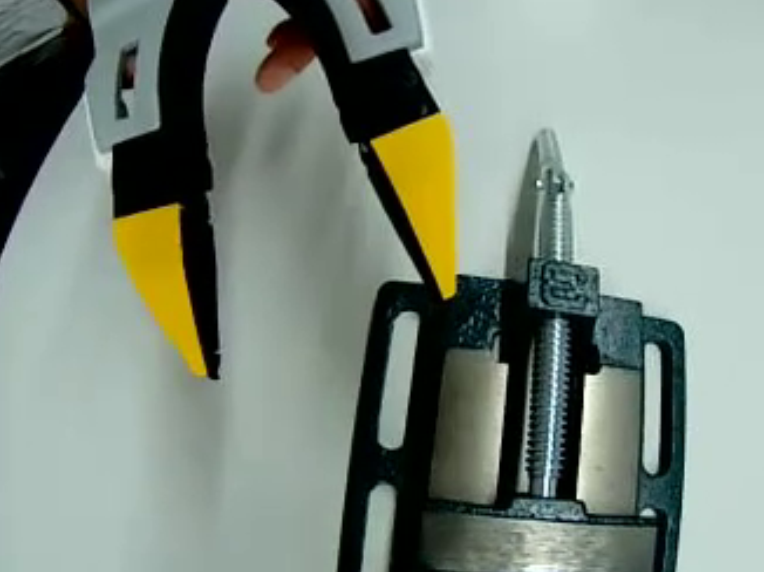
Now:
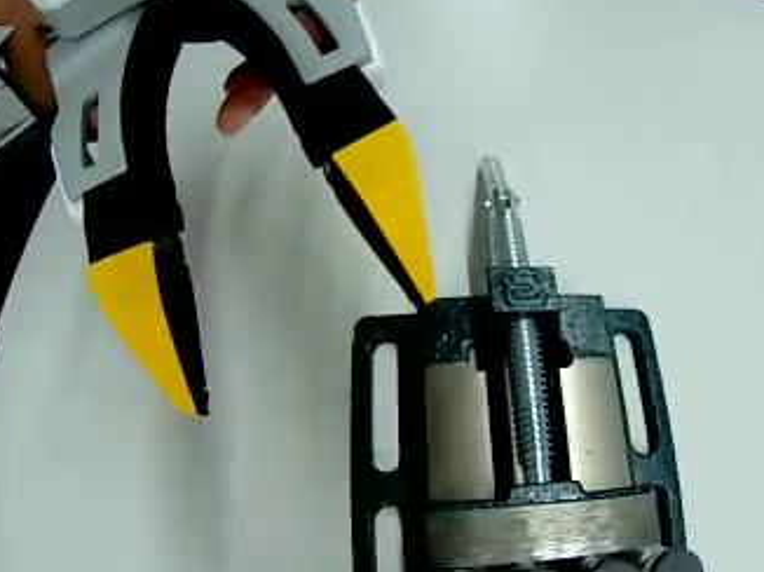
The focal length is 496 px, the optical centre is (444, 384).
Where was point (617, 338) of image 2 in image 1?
[648, 348]
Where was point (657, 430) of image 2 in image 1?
[670, 451]
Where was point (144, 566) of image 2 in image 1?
[131, 512]
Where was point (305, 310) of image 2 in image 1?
[328, 269]
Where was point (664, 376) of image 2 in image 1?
[687, 395]
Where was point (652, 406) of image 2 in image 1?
[670, 426]
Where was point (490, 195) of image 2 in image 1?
[543, 175]
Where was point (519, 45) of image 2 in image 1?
[591, 19]
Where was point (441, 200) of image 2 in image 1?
[487, 171]
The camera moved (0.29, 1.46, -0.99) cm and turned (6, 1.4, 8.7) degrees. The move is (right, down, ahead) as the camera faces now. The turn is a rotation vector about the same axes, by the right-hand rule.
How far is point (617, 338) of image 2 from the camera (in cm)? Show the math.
Same point in image 1: (648, 348)
Lens distortion: too large to triangulate
Depth ≈ 22.2 cm
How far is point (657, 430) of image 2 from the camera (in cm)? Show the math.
Same point in image 1: (670, 451)
Lens distortion: too large to triangulate
Depth ≈ 20.3 cm
